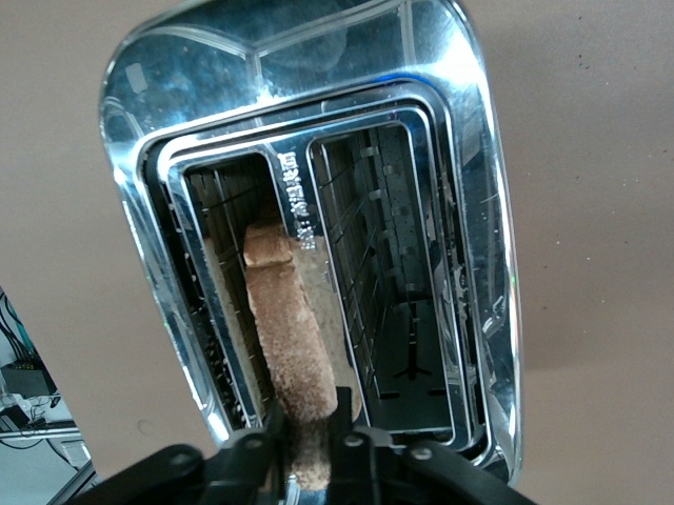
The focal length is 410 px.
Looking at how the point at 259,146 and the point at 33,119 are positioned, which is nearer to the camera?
the point at 259,146

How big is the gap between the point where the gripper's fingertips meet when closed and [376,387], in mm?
40

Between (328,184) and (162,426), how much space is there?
1.352 feet

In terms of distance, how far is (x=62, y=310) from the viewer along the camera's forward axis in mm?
419

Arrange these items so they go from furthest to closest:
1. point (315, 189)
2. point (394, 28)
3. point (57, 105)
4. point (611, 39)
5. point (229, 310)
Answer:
point (57, 105), point (611, 39), point (229, 310), point (315, 189), point (394, 28)

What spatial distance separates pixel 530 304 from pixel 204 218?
28.1cm

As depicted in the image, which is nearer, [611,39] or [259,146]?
[259,146]

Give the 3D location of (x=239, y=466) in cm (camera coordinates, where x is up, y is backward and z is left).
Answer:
(-5.4, -10.5, 2.6)

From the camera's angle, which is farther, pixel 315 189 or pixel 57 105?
pixel 57 105

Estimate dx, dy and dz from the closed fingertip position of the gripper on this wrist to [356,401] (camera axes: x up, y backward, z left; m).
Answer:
(-0.001, -0.015, -0.017)

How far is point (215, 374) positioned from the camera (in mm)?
182

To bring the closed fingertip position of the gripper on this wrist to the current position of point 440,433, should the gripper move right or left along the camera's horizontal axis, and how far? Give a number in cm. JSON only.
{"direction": "right", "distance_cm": 5.6}

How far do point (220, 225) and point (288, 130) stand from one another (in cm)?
5.4

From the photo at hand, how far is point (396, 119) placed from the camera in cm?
13.6

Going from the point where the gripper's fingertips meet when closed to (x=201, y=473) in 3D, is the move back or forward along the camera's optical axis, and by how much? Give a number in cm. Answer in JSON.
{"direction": "back", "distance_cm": 5.4}

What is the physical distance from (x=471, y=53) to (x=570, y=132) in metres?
0.207

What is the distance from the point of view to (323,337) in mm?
167

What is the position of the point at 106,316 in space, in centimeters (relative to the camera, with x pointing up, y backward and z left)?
(-6.0, -41.2, 23.8)

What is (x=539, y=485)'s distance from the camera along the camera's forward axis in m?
0.399

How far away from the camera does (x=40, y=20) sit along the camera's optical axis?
0.325 meters

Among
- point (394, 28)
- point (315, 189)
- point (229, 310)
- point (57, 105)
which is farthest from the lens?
point (57, 105)

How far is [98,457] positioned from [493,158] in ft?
1.837

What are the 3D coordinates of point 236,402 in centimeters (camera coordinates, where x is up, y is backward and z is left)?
(-6.7, -18.6, 4.8)

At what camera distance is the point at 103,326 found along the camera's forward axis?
41.7cm

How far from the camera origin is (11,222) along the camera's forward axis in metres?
0.392

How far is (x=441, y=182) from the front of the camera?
0.464 feet

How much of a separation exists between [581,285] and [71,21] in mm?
460
